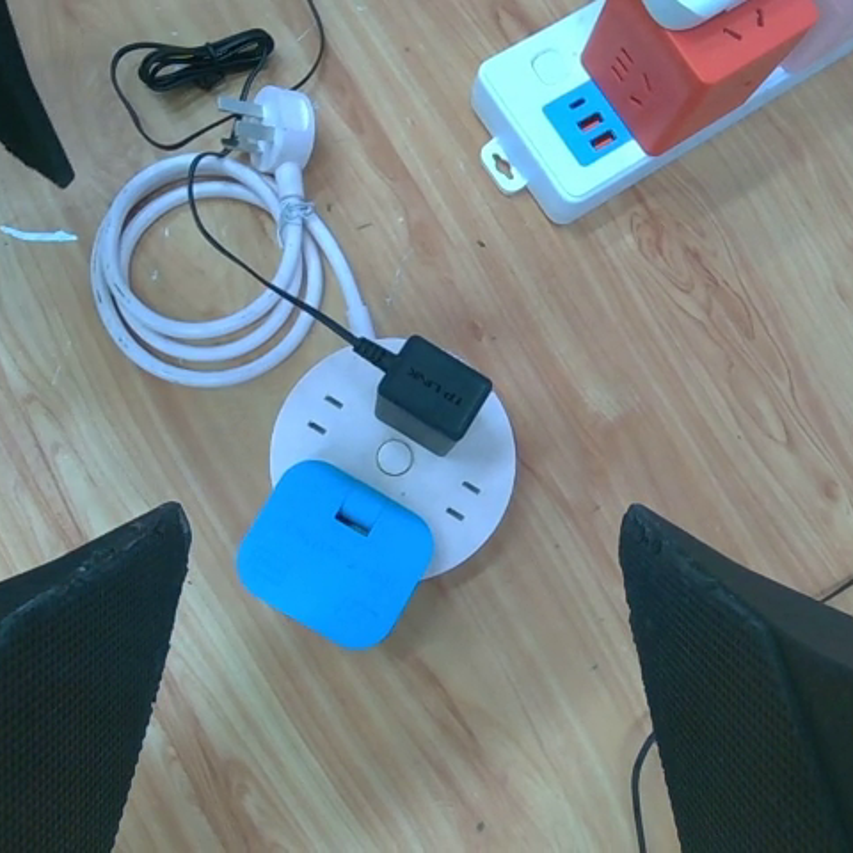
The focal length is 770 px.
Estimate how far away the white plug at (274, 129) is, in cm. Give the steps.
True span ≈ 3.7 cm
Opposite edges: (229, 140), (314, 121)
Span in the image = √((314 - 229)² + (140 - 121)²) = 87 px
Depth = focal length · true span / span in the image = 770 · 3.7 / 87 = 32.7 cm
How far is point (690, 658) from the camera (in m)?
0.107
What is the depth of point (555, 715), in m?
0.330
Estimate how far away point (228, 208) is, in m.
0.351
